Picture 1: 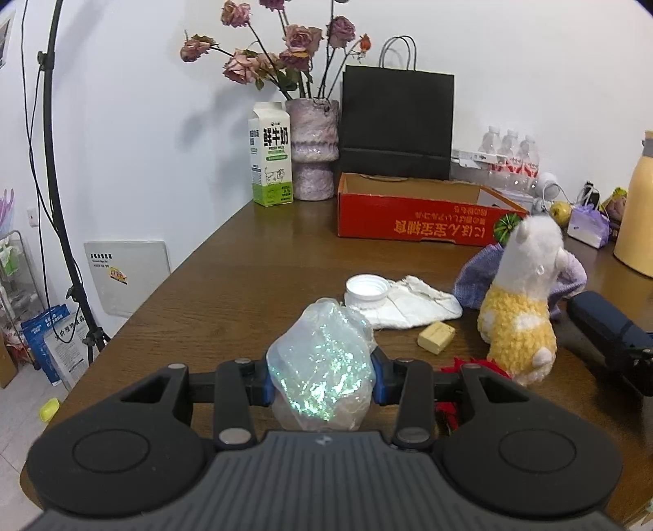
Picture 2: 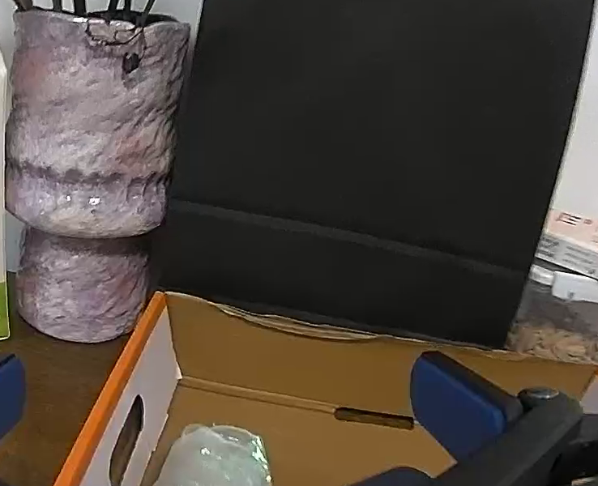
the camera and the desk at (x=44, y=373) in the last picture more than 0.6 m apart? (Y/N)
N
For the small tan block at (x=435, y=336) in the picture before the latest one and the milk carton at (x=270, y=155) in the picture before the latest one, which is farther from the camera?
The milk carton
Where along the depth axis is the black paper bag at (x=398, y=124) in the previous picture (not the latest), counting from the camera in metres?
Around 0.608 m
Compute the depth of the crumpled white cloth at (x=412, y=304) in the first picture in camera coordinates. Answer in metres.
Around 0.284 m
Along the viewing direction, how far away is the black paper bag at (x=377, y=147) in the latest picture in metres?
Around 0.380 m
